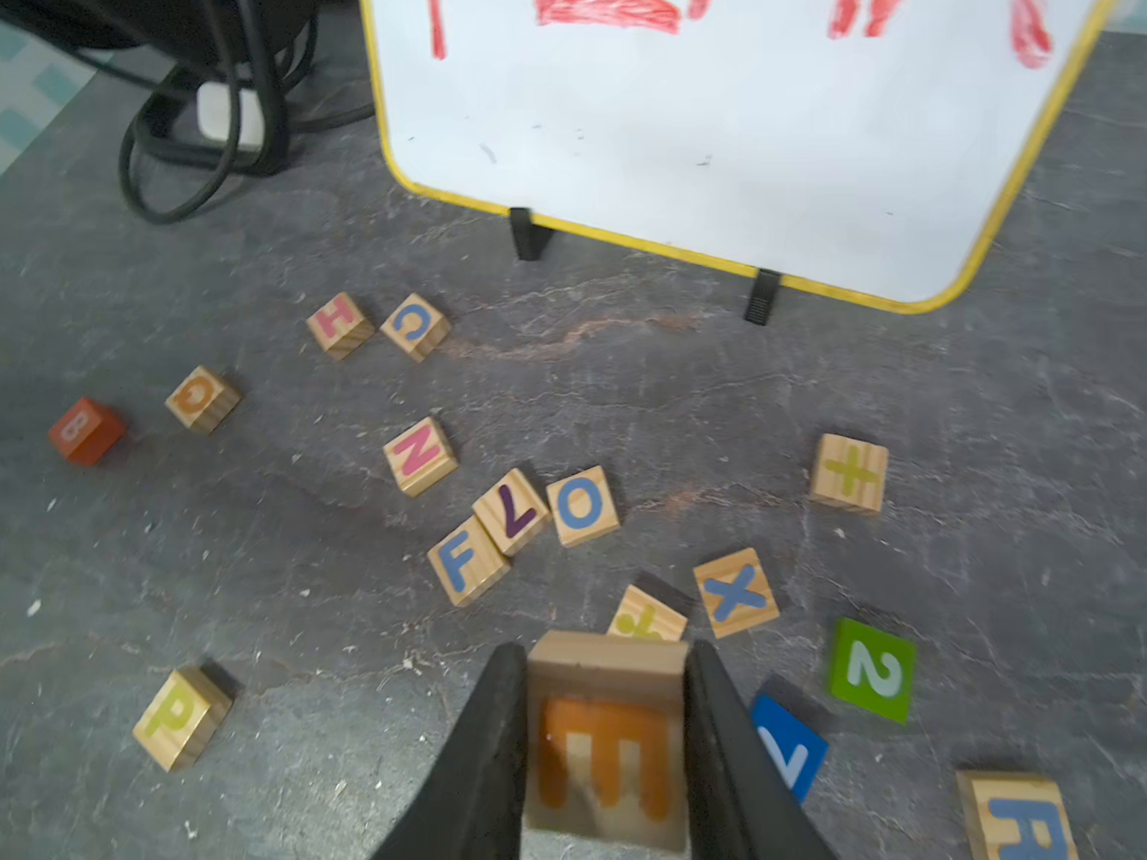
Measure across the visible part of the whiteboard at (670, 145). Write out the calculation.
Real size ≈ 35.4 cm
Edge pixels: (382, 145), (1041, 145)
Size in the image = 1041 − 382 = 659 px
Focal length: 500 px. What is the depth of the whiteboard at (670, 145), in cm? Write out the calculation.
Depth = focal length × real size / size in the image = 500 × 35.4 / 659 = 26.9 cm
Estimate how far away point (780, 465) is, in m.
0.259
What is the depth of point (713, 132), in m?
0.254
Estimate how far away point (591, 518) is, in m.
0.248
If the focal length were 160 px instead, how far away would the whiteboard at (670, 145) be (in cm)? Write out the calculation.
Depth = focal length × real size / size in the image = 160 × 35.4 / 659 = 8.6 cm
